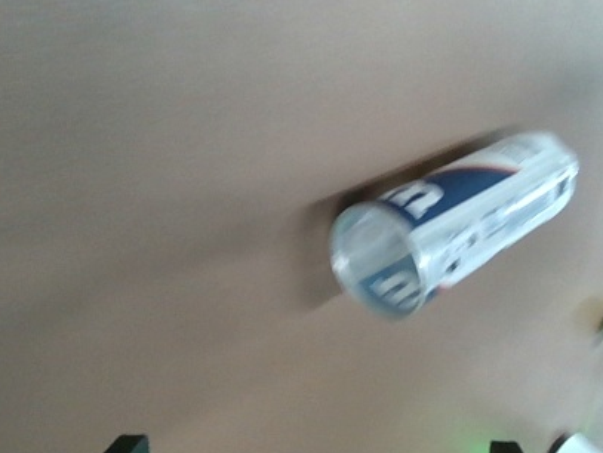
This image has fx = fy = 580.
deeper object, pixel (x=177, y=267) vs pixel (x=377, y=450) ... Pixel (x=377, y=450).
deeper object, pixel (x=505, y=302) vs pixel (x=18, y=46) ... Pixel (x=505, y=302).
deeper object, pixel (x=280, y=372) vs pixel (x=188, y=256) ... Pixel (x=280, y=372).
